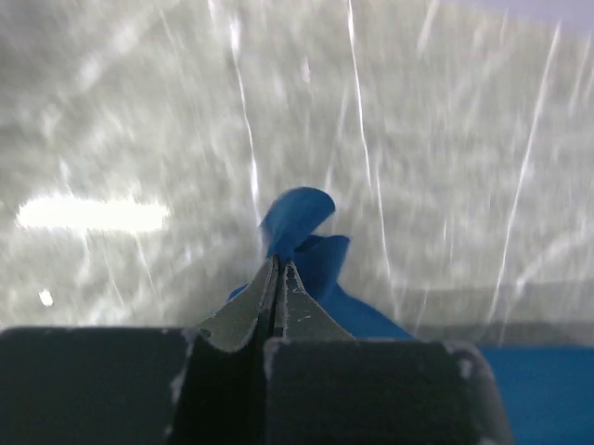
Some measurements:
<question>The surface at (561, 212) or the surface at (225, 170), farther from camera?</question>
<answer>The surface at (561, 212).</answer>
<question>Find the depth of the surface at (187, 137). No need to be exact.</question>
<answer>27 cm.</answer>
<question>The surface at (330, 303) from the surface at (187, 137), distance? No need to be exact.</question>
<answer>17 cm.</answer>
